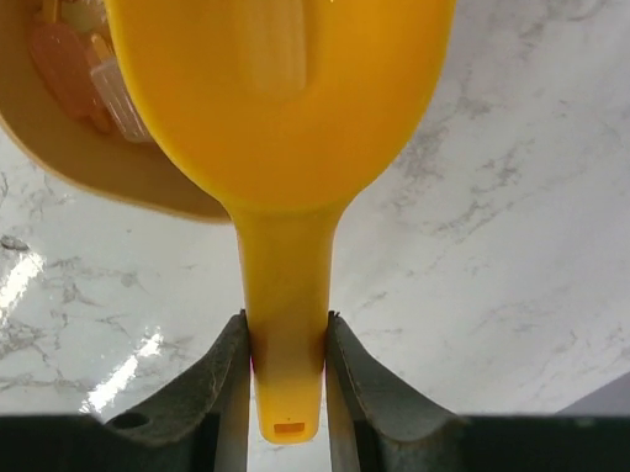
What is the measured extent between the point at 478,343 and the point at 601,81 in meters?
0.155

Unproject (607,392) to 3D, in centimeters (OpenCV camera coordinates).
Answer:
(21.2, 11.4, 35.0)

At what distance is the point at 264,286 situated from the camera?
119 millimetres

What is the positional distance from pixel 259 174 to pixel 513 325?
0.761 feet

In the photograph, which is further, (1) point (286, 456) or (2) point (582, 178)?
(1) point (286, 456)

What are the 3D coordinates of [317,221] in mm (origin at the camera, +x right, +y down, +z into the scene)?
(0, -3, 112)

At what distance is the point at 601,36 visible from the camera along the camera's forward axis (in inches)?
7.45

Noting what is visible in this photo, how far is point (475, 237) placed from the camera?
23.8 cm

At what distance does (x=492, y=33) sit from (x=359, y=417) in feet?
0.522

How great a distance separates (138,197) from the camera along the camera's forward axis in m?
0.157

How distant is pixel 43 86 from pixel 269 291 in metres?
0.098

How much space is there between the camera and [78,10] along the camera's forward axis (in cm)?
14.6

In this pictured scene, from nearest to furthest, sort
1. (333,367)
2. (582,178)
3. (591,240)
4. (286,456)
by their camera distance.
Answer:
1. (333,367)
2. (582,178)
3. (591,240)
4. (286,456)

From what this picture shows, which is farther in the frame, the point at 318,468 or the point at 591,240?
the point at 318,468

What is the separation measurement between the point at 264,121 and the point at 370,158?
2.3 centimetres

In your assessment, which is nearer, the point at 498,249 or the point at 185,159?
the point at 185,159

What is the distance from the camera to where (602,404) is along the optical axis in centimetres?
36.1

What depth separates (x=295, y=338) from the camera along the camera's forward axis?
125 mm

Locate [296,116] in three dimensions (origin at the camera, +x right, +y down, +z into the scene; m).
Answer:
(-0.004, -0.024, 0.100)

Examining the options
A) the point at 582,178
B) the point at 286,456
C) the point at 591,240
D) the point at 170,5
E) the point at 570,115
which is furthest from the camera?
the point at 286,456

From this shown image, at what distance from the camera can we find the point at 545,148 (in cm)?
21.5

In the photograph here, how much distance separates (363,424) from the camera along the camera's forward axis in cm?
7.0

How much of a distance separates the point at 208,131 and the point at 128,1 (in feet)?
0.086
